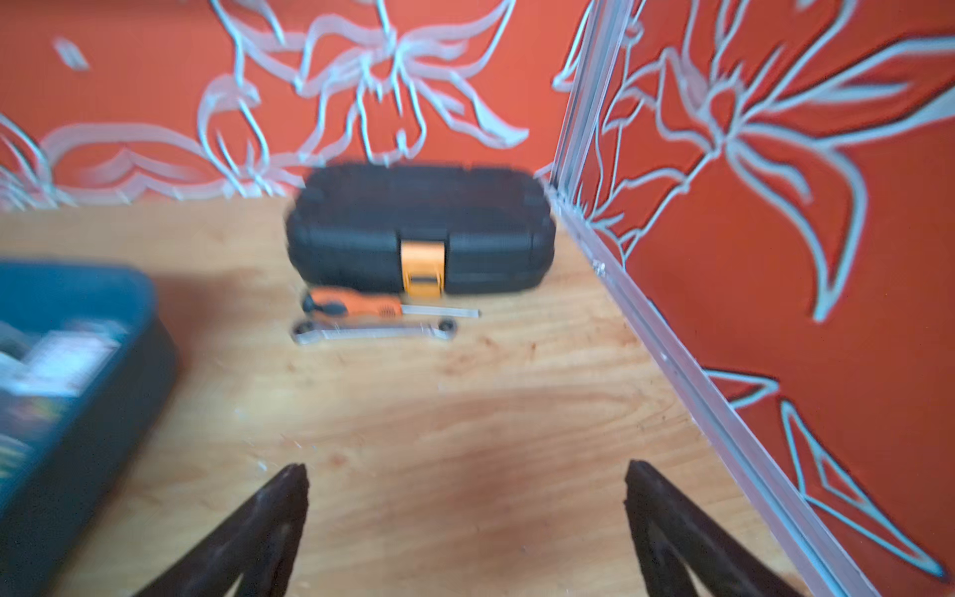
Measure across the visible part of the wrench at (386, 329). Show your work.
Real span ~ 14.0 cm
Endpoints: (291, 332), (456, 327)
Span in pixels = sqrt((456 - 291)**2 + (332 - 327)**2) = 165 px
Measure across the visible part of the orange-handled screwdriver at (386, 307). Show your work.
Real span ~ 15.4 cm
Endpoints: (303, 299), (479, 316)
Span in pixels = sqrt((479 - 303)**2 + (316 - 299)**2) = 177 px
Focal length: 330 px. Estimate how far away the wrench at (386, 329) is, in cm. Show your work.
Depth = focal length * real span / span in pixels = 330 * 14.0 / 165 = 28.0 cm
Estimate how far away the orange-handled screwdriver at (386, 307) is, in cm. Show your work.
Depth = focal length * real span / span in pixels = 330 * 15.4 / 177 = 28.7 cm
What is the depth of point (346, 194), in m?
0.32
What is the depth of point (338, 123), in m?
0.44
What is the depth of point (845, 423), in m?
0.24
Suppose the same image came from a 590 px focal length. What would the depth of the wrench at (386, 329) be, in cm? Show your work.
Depth = focal length * real span / span in pixels = 590 * 14.0 / 165 = 50.1 cm
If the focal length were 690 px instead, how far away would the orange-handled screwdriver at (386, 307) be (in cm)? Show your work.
Depth = focal length * real span / span in pixels = 690 * 15.4 / 177 = 60.0 cm
